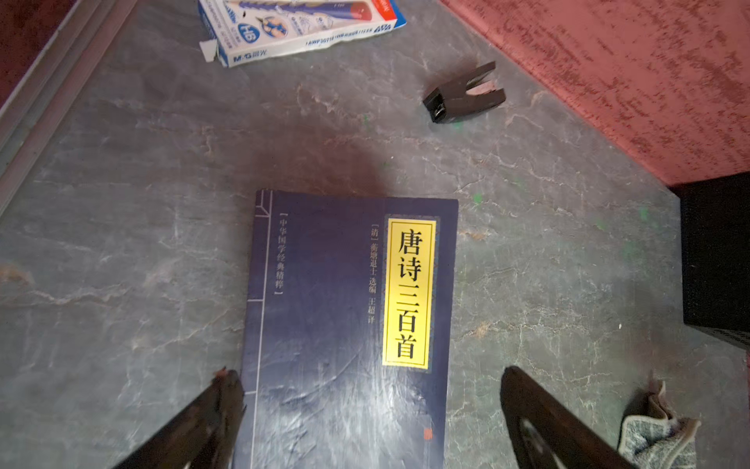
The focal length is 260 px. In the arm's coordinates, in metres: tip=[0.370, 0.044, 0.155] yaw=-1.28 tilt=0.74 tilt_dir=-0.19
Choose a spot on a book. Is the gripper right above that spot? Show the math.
Book: pixel (345, 304)
Spot straight below the gripper: (322, 337)
Gap right in the image ≈ 0.014 m
Gap up in the image ≈ 0.020 m
Image right, in the arm's axes = (cos(yaw), sin(yaw)) = (cos(-1.28), sin(-1.28)) = (0.287, -0.958)
Image up, in the arm's axes = (-sin(yaw), cos(yaw)) = (0.958, 0.287)
Move = gap right · image right + gap up · image up = 0.014 · (0.287, -0.958) + 0.020 · (0.958, 0.287) = (0.023, -0.008) m
Target = tip + move = (0.370, 0.044) + (0.023, -0.008) = (0.393, 0.036) m
Distance to move = √(0.023² + (-0.008)²) = 0.024 m
Lined up (within 0.02 m)? 0.024 ≥ 0.02, so no
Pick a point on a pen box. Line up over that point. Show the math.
Pen box: pixel (300, 28)
Spot straight below the gripper: (322, 337)
Gap right in the image ≈ -0.018 m
Gap up in the image ≈ 0.247 m
Image right, in the arm's axes = (cos(yaw), sin(yaw)) = (cos(-1.28), sin(-1.28)) = (0.287, -0.958)
Image up, in the arm's axes = (-sin(yaw), cos(yaw)) = (0.958, 0.287)
Move = gap right · image right + gap up · image up = -0.018 · (0.287, -0.958) + 0.247 · (0.958, 0.287) = (0.231, 0.088) m
Target = tip + move = (0.370, 0.044) + (0.231, 0.088) = (0.601, 0.132) m
Distance to move = √(0.231² + 0.088²) = 0.247 m
Lined up already (within 0.02 m)? 0.247 ≥ 0.02, so no
